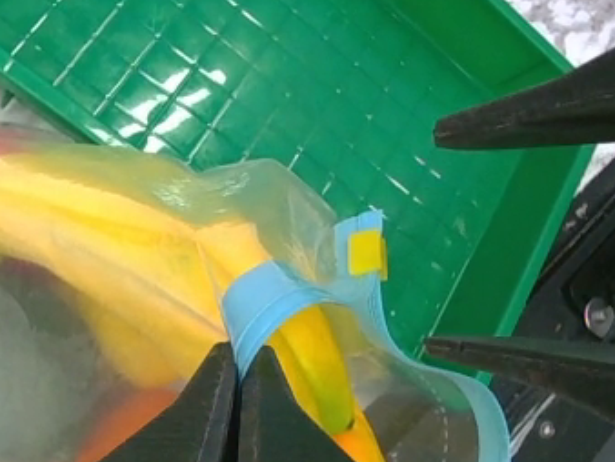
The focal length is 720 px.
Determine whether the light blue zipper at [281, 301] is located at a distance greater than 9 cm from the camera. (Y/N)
Y

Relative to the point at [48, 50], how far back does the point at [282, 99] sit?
6.0 cm

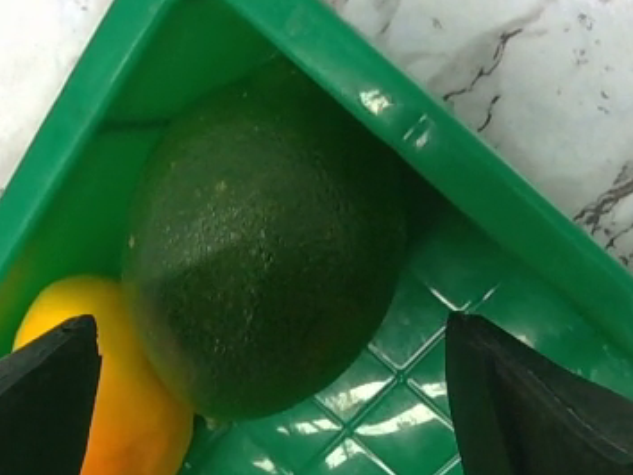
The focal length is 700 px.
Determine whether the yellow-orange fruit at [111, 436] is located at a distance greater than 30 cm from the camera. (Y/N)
N

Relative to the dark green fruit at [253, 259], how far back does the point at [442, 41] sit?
4.1 cm

